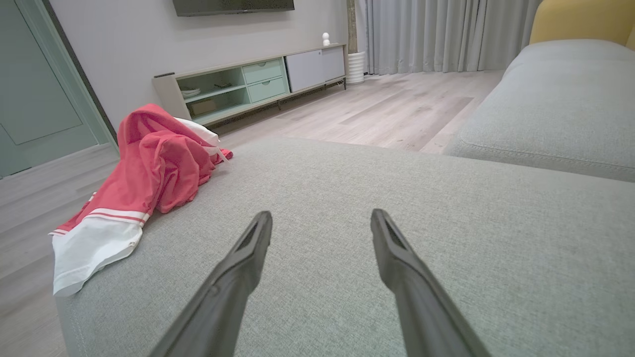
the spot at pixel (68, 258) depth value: 27.4 cm.
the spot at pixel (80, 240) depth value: 28.7 cm.
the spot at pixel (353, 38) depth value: 303.7 cm.
